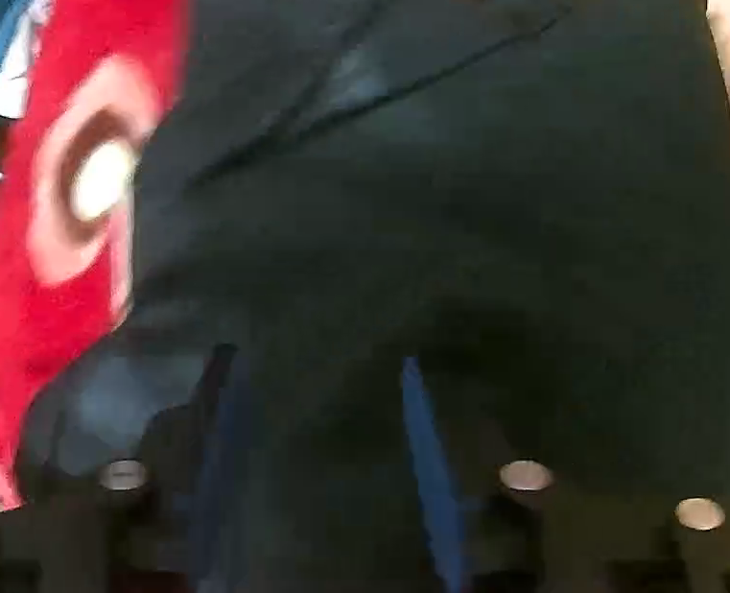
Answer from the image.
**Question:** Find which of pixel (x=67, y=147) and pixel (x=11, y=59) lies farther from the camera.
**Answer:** Pixel (x=11, y=59)

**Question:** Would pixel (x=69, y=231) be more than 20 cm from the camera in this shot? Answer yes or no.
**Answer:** Yes

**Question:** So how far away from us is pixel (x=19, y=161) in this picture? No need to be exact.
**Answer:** 38 cm

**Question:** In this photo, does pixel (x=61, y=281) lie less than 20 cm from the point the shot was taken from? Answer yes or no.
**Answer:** No

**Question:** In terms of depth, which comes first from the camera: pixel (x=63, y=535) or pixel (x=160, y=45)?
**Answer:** Pixel (x=63, y=535)

